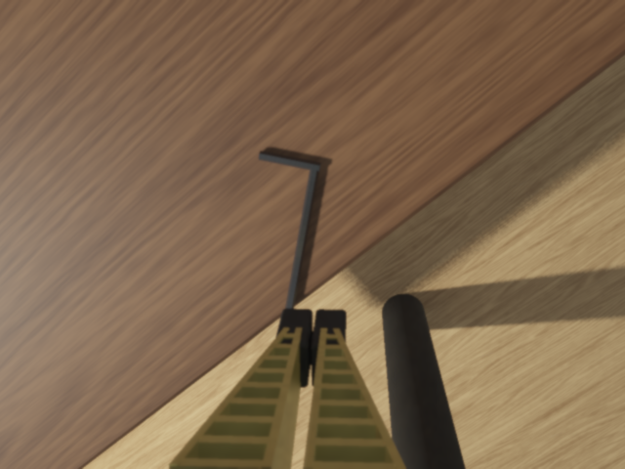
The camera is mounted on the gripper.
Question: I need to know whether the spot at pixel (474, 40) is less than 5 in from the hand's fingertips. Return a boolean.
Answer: true

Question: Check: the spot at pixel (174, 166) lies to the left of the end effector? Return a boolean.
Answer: true

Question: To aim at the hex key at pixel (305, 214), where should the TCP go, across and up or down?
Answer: left 0.2 in; up 1.2 in

